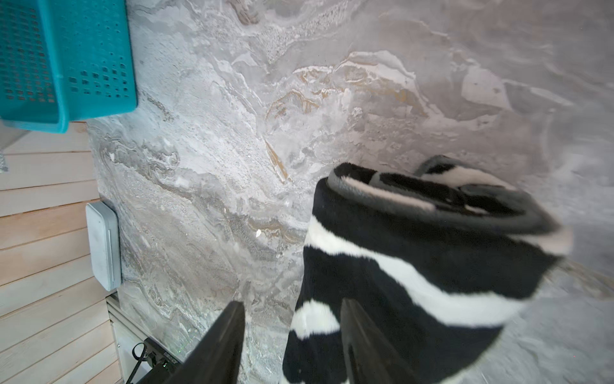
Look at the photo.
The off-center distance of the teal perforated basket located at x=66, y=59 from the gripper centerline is 293mm to the left.
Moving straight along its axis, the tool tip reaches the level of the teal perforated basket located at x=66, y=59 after 243mm.
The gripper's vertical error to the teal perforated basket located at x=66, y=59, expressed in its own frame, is 105mm up.
